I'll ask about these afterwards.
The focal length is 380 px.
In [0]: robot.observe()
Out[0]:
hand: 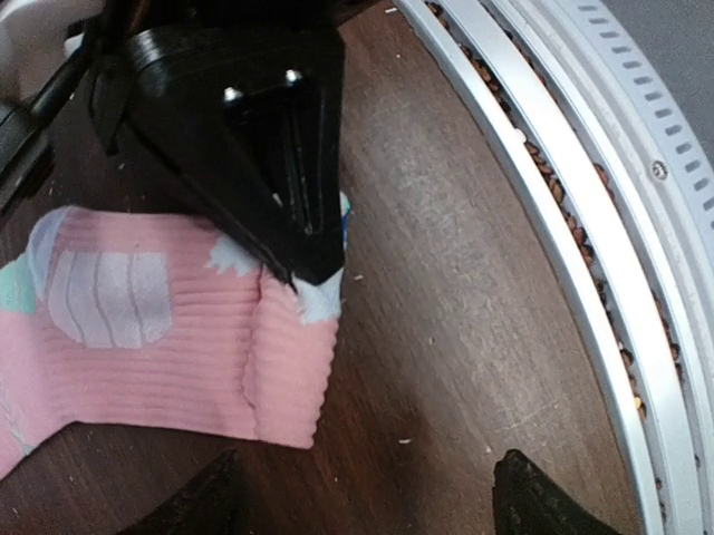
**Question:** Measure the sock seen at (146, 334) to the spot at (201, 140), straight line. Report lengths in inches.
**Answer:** The vector from the sock seen at (146, 334) to the spot at (201, 140) has a length of 3.4 inches.

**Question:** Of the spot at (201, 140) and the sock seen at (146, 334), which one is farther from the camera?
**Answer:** Of the sock seen at (146, 334) and the spot at (201, 140), the more distant from the viewpoint is the sock seen at (146, 334).

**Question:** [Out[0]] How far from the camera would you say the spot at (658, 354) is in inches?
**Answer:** The distance between the lens and the spot at (658, 354) is 5.4 inches.

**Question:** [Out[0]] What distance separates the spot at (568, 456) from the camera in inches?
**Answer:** The range from the camera to the spot at (568, 456) is 5.2 inches.

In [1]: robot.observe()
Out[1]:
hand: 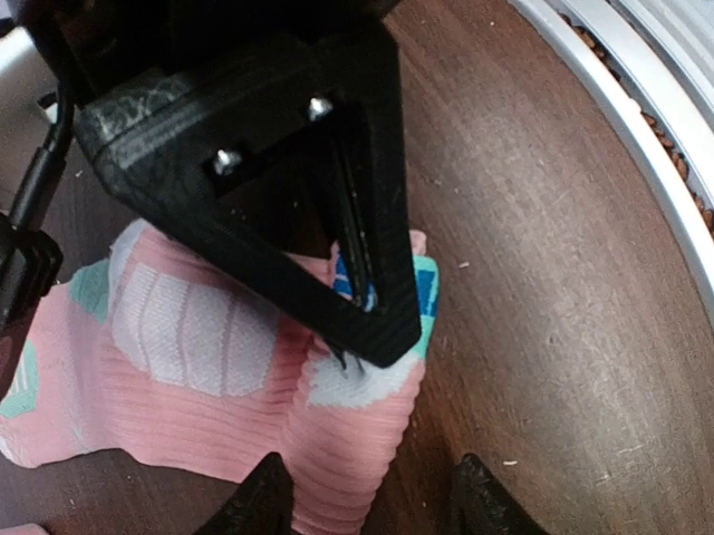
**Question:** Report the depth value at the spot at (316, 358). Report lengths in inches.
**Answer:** The z-distance from the camera to the spot at (316, 358) is 4.2 inches.

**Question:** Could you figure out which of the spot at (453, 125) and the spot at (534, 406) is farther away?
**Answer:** Depth comparison of the spot at (453, 125) and the spot at (534, 406): the farther is the spot at (453, 125).

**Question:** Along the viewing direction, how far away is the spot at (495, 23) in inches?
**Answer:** From where the picture was taken, the spot at (495, 23) is about 5.0 inches away.

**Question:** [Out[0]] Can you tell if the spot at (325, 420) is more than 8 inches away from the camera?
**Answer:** No.

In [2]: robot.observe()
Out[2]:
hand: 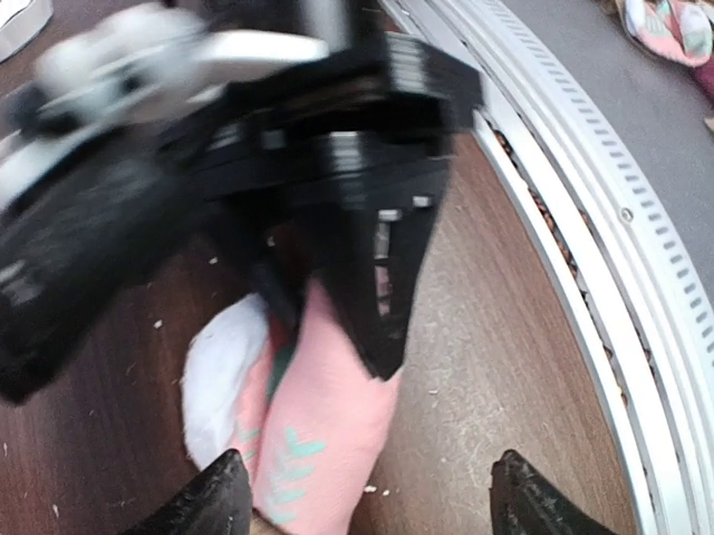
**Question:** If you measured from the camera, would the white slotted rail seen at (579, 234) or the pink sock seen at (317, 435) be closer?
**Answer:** Between the white slotted rail seen at (579, 234) and the pink sock seen at (317, 435), the lens is nearest to the pink sock.

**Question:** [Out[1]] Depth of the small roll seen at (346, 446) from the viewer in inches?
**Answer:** The camera is separated from the small roll seen at (346, 446) by 3.9 inches.

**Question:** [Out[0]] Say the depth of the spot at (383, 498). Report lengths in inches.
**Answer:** Along the camera's viewing axis, the spot at (383, 498) is 5.1 inches out.

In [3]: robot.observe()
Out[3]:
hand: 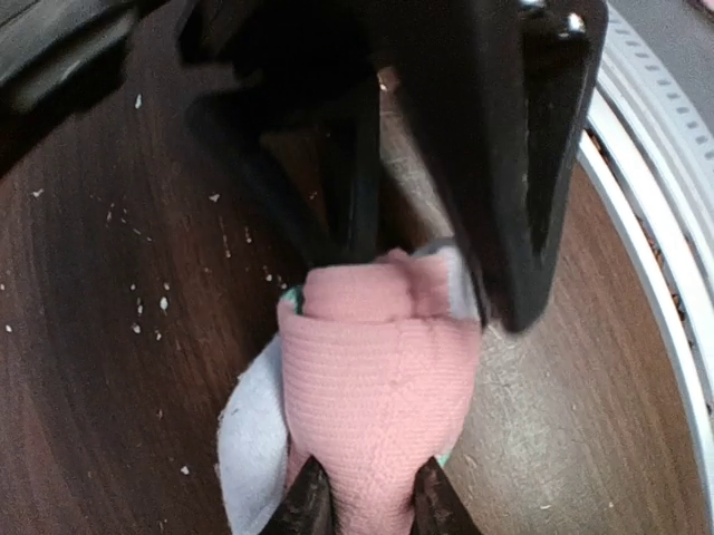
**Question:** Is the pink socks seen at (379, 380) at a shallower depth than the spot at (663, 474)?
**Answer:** Yes.

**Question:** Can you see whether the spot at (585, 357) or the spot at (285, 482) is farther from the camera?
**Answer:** Comparing the spot at (585, 357) with the spot at (285, 482), the object at greater depth is the spot at (585, 357).

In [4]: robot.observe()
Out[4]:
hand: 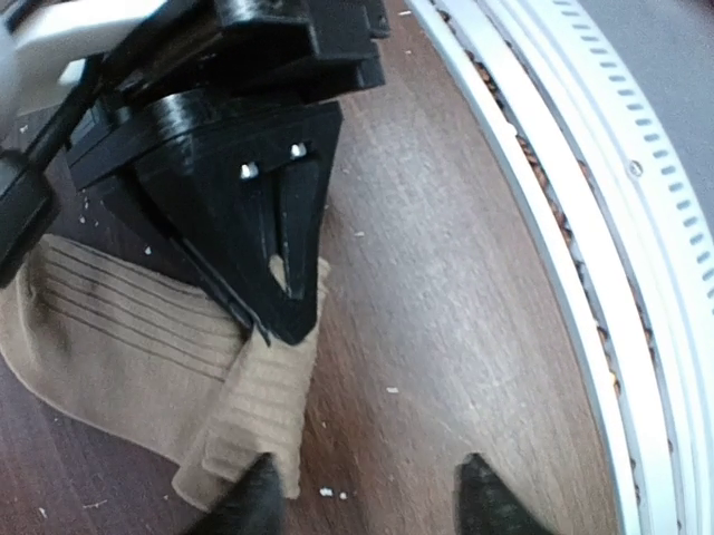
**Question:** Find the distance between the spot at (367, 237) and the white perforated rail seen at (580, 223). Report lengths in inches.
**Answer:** The distance of the spot at (367, 237) from the white perforated rail seen at (580, 223) is about 4.1 inches.

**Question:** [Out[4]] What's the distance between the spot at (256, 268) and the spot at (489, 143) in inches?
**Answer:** The distance from the spot at (256, 268) to the spot at (489, 143) is 5.0 inches.

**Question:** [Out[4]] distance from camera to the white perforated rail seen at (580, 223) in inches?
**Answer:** In camera coordinates, the white perforated rail seen at (580, 223) has a depth of 6.4 inches.

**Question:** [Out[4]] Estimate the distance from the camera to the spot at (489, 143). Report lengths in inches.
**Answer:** Looking through the camera, the spot at (489, 143) is about 6.6 inches away.

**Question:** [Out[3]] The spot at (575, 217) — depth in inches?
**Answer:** Measured from the camera, the spot at (575, 217) is 5.6 inches away.

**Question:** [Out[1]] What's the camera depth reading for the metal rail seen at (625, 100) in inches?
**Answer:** Relative to the camera, the metal rail seen at (625, 100) sits at a depth of 4.3 inches.

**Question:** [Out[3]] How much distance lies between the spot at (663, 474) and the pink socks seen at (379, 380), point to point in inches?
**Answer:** Between the spot at (663, 474) and the pink socks seen at (379, 380), the distance is 5.9 inches.

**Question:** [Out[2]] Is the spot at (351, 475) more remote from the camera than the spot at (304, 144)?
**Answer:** Yes.

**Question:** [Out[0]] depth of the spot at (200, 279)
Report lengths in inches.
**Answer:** The spot at (200, 279) is at a depth of 5.1 inches.

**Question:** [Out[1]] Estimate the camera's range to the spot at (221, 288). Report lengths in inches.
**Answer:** The spot at (221, 288) appears at a camera distance of 4.4 inches.

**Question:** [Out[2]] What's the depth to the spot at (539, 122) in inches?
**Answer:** Measured from the camera, the spot at (539, 122) is 9.1 inches away.

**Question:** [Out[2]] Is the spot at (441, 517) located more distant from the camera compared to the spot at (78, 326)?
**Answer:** Yes.

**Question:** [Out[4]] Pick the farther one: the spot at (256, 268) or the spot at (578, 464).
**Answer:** Of the two, the spot at (256, 268) and the spot at (578, 464), the farther is the spot at (578, 464).

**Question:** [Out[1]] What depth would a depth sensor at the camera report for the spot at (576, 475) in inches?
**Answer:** The distance from the camera to the spot at (576, 475) is 3.8 inches.

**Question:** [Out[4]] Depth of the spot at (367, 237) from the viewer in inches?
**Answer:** The image puts the spot at (367, 237) at a depth of 6.1 inches.

